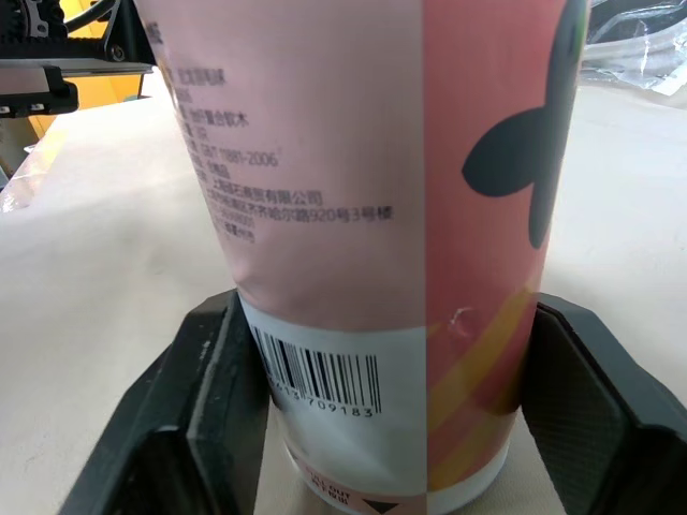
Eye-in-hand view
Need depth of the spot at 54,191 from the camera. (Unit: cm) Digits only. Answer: 27.8
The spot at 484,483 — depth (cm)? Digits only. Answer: 8.1
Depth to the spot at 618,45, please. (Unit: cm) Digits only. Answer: 35.7
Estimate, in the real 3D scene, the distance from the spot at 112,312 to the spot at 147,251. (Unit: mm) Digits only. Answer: 44
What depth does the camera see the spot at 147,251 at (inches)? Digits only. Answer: 7.5
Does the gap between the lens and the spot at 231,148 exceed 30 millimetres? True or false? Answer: true
